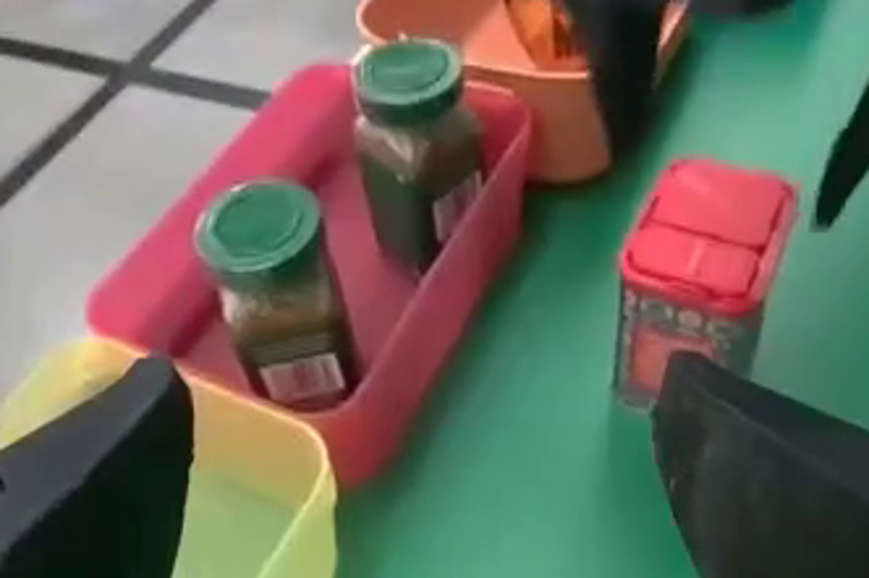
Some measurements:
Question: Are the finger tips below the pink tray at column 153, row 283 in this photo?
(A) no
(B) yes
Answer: (B)

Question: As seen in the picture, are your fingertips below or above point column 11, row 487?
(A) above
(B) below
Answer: (A)

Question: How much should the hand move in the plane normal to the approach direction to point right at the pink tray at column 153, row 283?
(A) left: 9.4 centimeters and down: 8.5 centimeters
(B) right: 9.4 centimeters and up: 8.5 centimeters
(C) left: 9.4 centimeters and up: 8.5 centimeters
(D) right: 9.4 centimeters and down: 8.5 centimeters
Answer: (A)

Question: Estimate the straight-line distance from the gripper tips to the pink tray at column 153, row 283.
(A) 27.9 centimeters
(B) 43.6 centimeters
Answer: (A)

